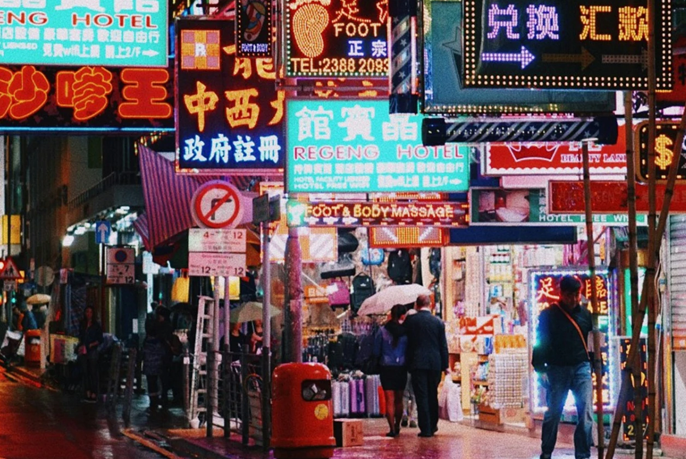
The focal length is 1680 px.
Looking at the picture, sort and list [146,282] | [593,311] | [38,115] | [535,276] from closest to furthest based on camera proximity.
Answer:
1. [593,311]
2. [535,276]
3. [38,115]
4. [146,282]

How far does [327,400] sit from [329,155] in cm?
330

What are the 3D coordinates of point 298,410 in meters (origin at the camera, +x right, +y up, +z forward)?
(-0.51, -2.05, 19.07)

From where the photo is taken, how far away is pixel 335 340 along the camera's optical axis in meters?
28.8

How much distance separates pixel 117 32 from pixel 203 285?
870 inches

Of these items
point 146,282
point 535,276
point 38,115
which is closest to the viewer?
point 535,276

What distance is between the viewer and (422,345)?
2334cm

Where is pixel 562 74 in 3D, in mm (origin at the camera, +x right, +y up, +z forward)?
(1706, 1198, 13020)

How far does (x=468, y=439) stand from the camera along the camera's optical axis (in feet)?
74.5

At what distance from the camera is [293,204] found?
21.7 meters

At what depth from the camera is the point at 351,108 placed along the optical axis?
21.1 m

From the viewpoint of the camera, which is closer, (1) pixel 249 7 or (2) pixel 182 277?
(1) pixel 249 7

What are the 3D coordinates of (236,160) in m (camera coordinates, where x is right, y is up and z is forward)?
(-1.53, 0.98, 24.08)

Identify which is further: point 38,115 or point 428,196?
point 38,115

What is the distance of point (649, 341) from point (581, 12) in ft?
9.83

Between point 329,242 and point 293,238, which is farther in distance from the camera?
point 329,242

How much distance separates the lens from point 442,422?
26.7m

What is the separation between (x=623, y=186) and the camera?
19.5 m

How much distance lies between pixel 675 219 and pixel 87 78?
11011 mm

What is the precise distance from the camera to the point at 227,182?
78.5 ft

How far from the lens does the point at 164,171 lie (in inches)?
1280

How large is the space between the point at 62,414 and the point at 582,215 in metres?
14.5

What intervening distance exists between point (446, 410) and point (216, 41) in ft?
23.2
